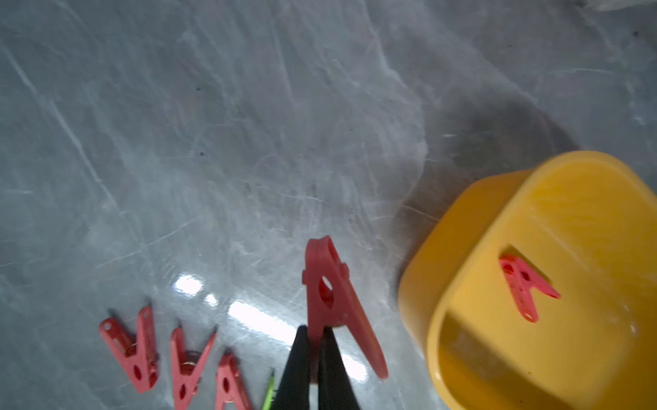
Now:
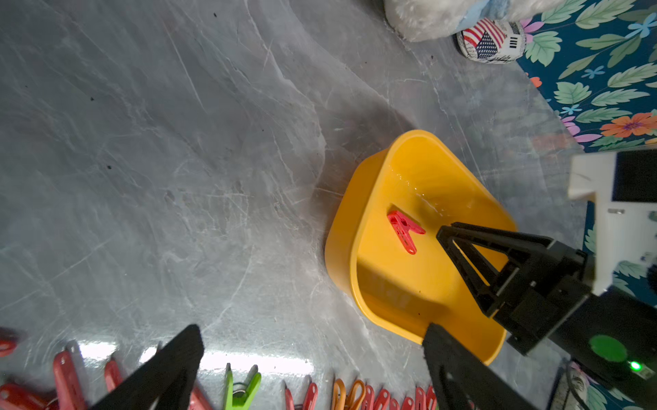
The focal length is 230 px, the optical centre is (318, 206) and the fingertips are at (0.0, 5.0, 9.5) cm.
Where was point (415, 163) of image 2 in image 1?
[572, 199]
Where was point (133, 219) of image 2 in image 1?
[213, 205]
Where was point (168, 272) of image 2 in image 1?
[234, 262]
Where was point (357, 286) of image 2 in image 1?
[435, 341]
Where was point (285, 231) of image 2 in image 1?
[356, 248]
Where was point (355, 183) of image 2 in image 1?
[461, 208]
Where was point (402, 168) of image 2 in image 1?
[546, 202]
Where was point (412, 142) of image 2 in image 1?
[576, 169]
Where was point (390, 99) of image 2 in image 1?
[540, 99]
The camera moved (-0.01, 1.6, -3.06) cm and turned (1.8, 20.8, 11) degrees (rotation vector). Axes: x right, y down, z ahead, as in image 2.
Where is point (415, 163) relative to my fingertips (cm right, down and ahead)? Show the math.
Match in image 1: (572, 199)
Lens distortion: small, but non-square pixels can throw off triangulation
Depth ≈ 24.5 cm
Right of the camera ≈ 10.4 cm
Down from the camera ≈ -4.3 cm
From the fingertips = (right, down, depth) − fingertips = (10.4, -4.3, 24.5) − (0.0, 5.0, 9.5) = (10.4, -9.3, 15.0) cm
Would the fingertips close on that exact spot? no
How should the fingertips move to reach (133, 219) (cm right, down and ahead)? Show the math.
Match in image 1: (213, 205)
Lens distortion: small
Corrected for the turn = (213, 205) rotated by (-1.8, -20.8, -11) degrees = (89, 249)
Shift in x = 89 − 133 = -44 px
Pixels from centre = 89 − 318 = -229 px
Depth = (focal length × move right − pixels from centre × move ahead) / shift = (230 × (-0.01) − (-229) × (-3.06)) / (-44) = (-2.3 − 700.74) / (-44) = -703.04 / (-44) = 16.0 cm
Right of the camera = (x − centre x) × depth / focal length = (133 − 318) × 16.0 / 230 = -12.9 cm
Down from the camera = (y − centre y) × depth / focal length = (219 − 206) × 16.0 / 230 = 0.9 cm
From the fingertips = (right, down, depth) − fingertips = (-12.9, 0.9, 16.0) − (0.0, 5.0, 9.5) = (-12.9, -4.1, 6.5) cm
Would the fingertips close on that exact spot? no
